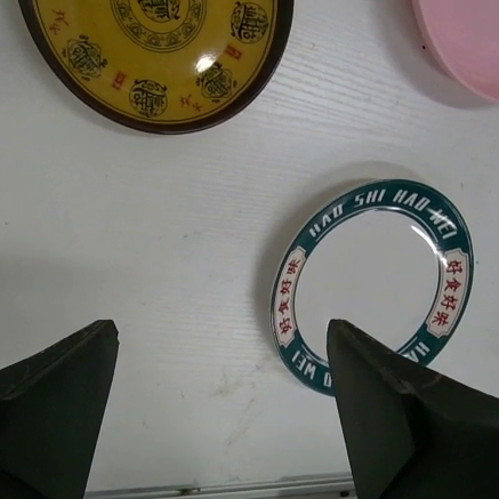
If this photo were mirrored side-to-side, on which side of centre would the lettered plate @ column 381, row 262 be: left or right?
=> Left
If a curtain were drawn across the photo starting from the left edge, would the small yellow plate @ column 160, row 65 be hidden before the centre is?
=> Yes
